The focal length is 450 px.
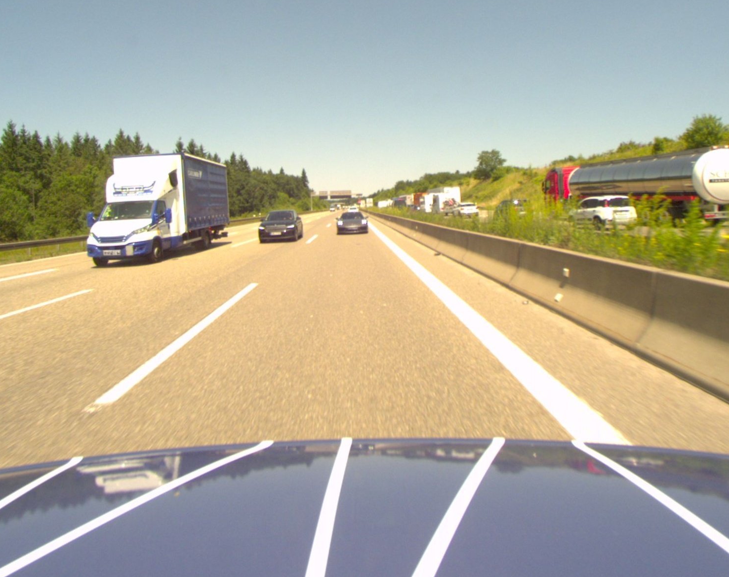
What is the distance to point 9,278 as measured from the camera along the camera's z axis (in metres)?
13.2

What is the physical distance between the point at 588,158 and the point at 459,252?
213 feet

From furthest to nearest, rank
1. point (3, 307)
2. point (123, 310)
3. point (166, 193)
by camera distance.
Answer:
point (166, 193) → point (3, 307) → point (123, 310)

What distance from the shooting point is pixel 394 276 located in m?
10.8

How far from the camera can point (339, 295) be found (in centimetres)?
867

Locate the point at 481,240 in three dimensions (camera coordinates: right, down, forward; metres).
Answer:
(2.67, -1.14, 10.44)

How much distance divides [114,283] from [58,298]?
6.03 ft

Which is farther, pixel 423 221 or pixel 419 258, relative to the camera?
pixel 423 221

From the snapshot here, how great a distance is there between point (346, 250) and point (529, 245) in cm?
944

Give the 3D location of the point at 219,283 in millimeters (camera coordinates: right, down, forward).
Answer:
(-3455, -155, 10619)

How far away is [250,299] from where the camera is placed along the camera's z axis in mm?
8489

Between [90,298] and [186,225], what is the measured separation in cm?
766

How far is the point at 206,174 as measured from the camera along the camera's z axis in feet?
61.3

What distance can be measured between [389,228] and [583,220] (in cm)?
2451

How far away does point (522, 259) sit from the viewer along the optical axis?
7.66m

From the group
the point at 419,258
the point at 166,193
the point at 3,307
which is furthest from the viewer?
the point at 166,193

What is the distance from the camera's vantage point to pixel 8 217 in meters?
62.4

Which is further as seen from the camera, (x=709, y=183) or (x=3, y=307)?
(x=709, y=183)

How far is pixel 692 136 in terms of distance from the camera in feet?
135

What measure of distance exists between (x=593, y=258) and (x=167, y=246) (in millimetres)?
13434

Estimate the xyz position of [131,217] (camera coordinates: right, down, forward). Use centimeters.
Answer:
(-872, -264, 1626)

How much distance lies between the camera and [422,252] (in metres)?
15.7

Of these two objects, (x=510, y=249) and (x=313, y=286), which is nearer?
(x=510, y=249)
